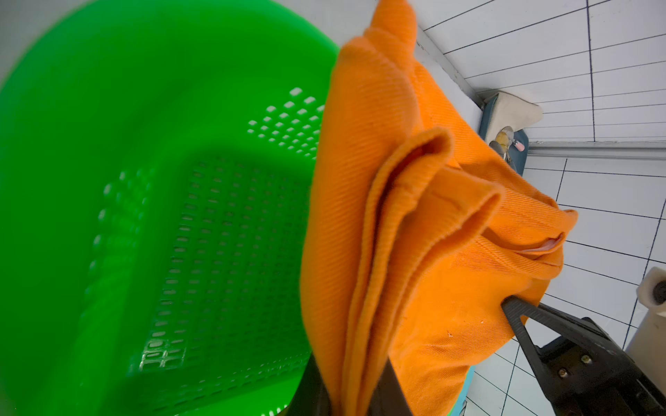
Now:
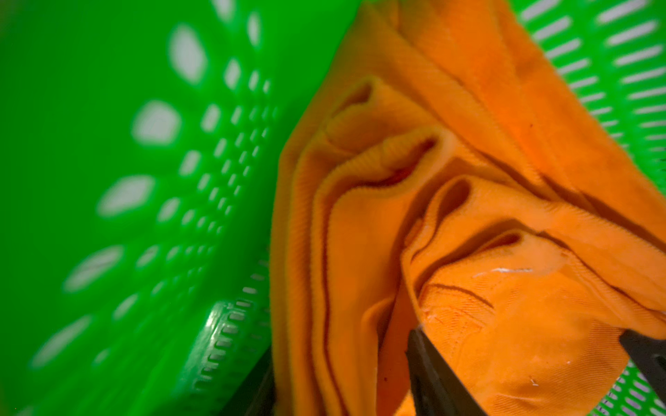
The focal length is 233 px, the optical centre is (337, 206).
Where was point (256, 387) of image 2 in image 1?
moved
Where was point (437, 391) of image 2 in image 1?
on the gripper
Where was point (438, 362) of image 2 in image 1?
on the gripper
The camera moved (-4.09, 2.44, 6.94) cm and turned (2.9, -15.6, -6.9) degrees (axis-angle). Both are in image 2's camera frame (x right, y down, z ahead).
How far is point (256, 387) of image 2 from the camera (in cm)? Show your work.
Same point in image 1: it moved, so can't triangulate
Depth: about 7.4 cm
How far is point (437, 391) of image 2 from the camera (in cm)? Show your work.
Same point in image 1: it moves with the camera, so can't triangulate
Depth: about 6.5 cm
